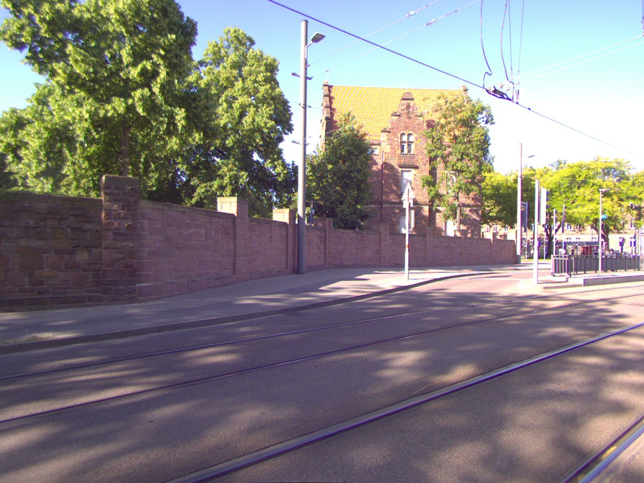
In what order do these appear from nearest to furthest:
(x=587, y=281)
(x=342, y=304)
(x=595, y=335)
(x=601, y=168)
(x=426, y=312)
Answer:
(x=595, y=335), (x=426, y=312), (x=342, y=304), (x=587, y=281), (x=601, y=168)

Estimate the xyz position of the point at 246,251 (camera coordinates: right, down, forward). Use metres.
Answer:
(-2.64, 0.34, 13.71)

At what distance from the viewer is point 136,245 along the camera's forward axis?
9020 millimetres

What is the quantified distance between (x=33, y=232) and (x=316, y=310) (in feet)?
20.3

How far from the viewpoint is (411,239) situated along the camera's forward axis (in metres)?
26.9

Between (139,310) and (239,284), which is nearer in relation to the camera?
(139,310)

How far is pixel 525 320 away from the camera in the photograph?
834 cm

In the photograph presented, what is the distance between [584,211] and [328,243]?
39.8m

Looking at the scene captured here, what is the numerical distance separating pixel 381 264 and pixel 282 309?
50.9ft

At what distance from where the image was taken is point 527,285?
15.3 m

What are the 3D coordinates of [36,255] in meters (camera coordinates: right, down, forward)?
(-5.86, 0.27, 7.88)

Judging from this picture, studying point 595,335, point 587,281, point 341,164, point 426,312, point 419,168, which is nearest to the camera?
point 595,335

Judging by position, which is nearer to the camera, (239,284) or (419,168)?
(239,284)

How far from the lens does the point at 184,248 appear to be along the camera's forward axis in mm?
10613

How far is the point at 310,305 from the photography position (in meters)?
9.80

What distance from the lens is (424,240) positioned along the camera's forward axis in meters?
27.8

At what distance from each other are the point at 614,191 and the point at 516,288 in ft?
150

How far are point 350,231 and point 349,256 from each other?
1390 mm

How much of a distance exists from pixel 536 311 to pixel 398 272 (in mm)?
9730

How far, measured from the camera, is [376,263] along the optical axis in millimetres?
24224

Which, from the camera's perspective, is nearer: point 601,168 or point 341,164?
point 341,164

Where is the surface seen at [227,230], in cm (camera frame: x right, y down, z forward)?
(-303, -35, 1259)

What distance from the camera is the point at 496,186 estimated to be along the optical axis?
2369 inches
